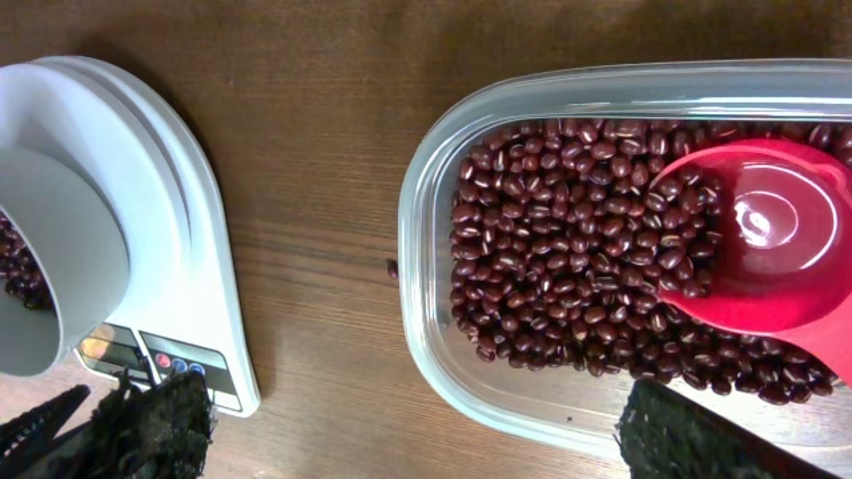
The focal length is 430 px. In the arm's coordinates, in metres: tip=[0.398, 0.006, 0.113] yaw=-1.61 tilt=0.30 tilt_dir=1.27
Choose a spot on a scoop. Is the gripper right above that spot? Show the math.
Scoop: pixel (779, 298)
Where the gripper would land: (475, 276)
Offset right in the image ~ 0.092 m
Offset up in the image ~ 0.005 m (measured parallel to the ground, though from here the point appears below the landing spot)
Image right, in the arm's axes = (cos(yaw), sin(yaw)) = (cos(-1.61), sin(-1.61)) = (-0.039, -0.999)
Image up, in the arm's axes = (-sin(yaw), cos(yaw)) = (0.999, -0.039)
Move = offset right * image right + offset up * image up = 0.092 * (-0.039, -0.999) + 0.005 * (0.999, -0.039) = (0.001, -0.092) m
Target = tip + move = (0.398, 0.006) + (0.001, -0.092) = (0.399, -0.086) m
Length of the move = sqrt(0.001**2 + (-0.092)**2) = 0.092 m
Lined up (within 0.02 m)? 0.092 >= 0.02, so no
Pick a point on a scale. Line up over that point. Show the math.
Scale: pixel (84, 115)
Where the gripper would land: (475, 276)
Offset right in the image ~ -0.194 m
Offset up in the image ~ 0.048 m
Image right, in the arm's axes = (cos(yaw), sin(yaw)) = (cos(-1.61), sin(-1.61)) = (-0.039, -0.999)
Image up, in the arm's axes = (-sin(yaw), cos(yaw)) = (0.999, -0.039)
Move = offset right * image right + offset up * image up = -0.194 * (-0.039, -0.999) + 0.048 * (0.999, -0.039) = (0.056, 0.192) m
Target = tip + move = (0.398, 0.006) + (0.056, 0.192) = (0.454, 0.198) m
Length of the move = sqrt(0.056**2 + 0.192**2) = 0.200 m
Lined up already (within 0.02 m)? 0.200 >= 0.02, so no
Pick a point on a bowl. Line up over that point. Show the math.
Bowl: pixel (57, 213)
Where the gripper would land: (475, 276)
Offset right in the image ~ -0.184 m
Offset up in the image ~ 0.010 m
Image right, in the arm's axes = (cos(yaw), sin(yaw)) = (cos(-1.61), sin(-1.61)) = (-0.039, -0.999)
Image up, in the arm's axes = (-sin(yaw), cos(yaw)) = (0.999, -0.039)
Move = offset right * image right + offset up * image up = -0.184 * (-0.039, -0.999) + 0.010 * (0.999, -0.039) = (0.017, 0.183) m
Target = tip + move = (0.398, 0.006) + (0.017, 0.183) = (0.415, 0.189) m
Length of the move = sqrt(0.017**2 + 0.183**2) = 0.184 m
Lined up already (within 0.02 m)? 0.184 >= 0.02, so no
